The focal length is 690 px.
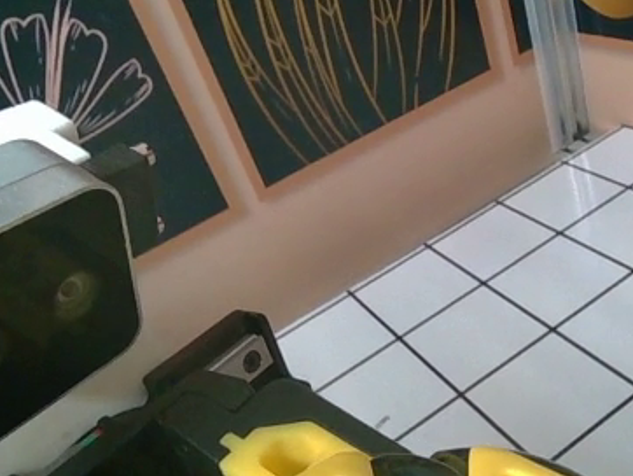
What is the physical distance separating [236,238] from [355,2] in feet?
0.897

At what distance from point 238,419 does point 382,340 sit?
1.651 ft

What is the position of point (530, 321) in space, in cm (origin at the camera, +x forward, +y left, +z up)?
(59.3, -18.9, -7.3)

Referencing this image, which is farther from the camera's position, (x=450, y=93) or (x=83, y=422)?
(x=450, y=93)

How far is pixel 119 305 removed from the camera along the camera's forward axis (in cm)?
13.9

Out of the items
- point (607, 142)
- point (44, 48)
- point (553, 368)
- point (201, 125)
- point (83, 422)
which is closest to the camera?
point (83, 422)

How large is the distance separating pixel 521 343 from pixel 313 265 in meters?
0.283

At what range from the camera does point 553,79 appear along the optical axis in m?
0.835

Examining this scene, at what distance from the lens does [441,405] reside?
55.1 cm

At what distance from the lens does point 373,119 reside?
763 mm

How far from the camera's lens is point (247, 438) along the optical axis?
0.471ft

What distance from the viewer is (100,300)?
13.4cm

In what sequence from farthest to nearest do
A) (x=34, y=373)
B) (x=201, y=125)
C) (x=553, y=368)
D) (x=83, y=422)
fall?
(x=201, y=125) > (x=553, y=368) > (x=83, y=422) > (x=34, y=373)

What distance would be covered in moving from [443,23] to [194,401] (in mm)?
684

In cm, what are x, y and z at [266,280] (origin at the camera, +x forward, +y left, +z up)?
(76.7, 5.2, -4.7)

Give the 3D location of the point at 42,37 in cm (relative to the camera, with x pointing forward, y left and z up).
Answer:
(60.8, 22.6, 16.7)

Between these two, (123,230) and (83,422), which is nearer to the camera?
(123,230)

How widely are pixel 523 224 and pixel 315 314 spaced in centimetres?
23.7

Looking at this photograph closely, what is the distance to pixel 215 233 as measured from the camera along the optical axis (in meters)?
0.729

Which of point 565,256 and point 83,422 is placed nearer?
point 83,422

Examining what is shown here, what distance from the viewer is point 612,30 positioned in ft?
2.448

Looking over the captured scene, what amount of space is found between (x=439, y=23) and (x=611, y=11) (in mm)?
193

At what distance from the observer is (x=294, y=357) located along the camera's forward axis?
2.187 ft
